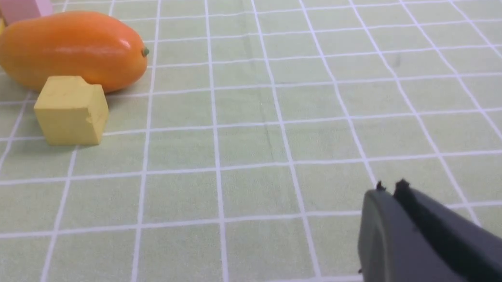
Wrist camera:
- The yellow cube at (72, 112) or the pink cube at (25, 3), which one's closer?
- the yellow cube
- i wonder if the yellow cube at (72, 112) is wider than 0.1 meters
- Nope
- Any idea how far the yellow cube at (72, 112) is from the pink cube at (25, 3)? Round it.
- My estimate is 0.18 meters.
